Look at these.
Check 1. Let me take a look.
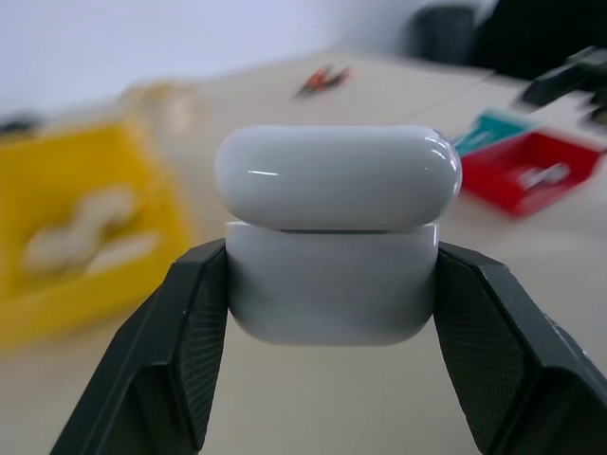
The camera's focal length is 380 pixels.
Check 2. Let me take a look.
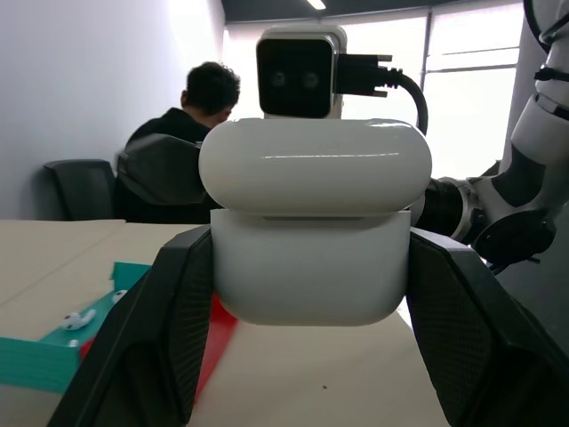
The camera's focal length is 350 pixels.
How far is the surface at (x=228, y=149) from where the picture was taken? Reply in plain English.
Approximately 3.1 inches.
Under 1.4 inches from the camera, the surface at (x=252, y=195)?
no
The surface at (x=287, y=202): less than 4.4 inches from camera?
yes
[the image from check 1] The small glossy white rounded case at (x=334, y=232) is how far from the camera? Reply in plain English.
It's about 3.3 inches away.
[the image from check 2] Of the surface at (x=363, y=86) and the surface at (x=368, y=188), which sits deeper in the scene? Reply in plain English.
I think the surface at (x=363, y=86).
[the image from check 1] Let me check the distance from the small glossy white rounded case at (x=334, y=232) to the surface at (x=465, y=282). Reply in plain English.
It comes to 1.2 inches.
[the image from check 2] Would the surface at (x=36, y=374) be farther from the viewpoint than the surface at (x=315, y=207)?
yes
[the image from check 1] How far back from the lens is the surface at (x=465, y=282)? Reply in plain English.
The surface at (x=465, y=282) sits about 3.1 inches away.
